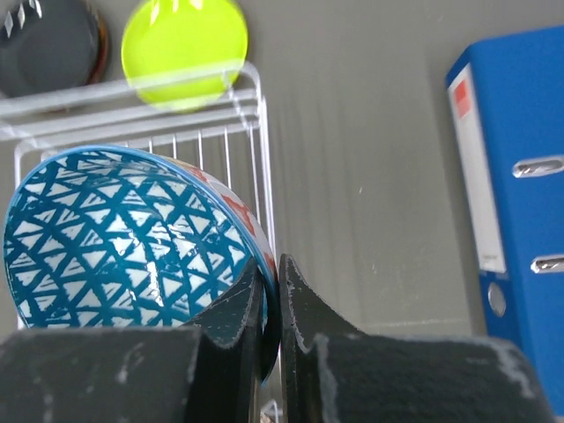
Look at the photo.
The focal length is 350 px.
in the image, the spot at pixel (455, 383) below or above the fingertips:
below
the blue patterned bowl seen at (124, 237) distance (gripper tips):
0.074 metres
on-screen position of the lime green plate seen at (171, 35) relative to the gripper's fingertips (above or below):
above
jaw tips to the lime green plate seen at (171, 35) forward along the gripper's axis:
0.353 metres
